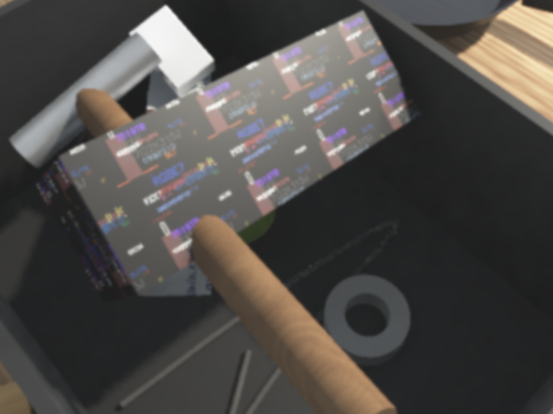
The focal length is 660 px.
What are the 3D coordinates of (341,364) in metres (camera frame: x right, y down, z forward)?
(0.026, 0.063, 0.270)

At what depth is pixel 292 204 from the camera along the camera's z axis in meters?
0.543

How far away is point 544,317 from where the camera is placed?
0.491 m

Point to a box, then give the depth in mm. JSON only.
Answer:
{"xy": [223, 155], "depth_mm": 349}

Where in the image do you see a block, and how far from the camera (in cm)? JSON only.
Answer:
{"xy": [176, 50], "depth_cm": 46.8}

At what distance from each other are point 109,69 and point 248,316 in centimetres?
22.1

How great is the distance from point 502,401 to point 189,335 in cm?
22.3

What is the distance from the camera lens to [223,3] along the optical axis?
0.567m

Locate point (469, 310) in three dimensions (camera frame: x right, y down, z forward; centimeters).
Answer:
(14.3, 7.6, 49.5)

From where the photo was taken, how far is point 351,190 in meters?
0.548

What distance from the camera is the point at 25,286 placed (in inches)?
20.12

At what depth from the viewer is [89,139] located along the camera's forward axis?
0.566m

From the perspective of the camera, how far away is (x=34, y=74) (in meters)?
0.476

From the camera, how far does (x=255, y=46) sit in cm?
58.1
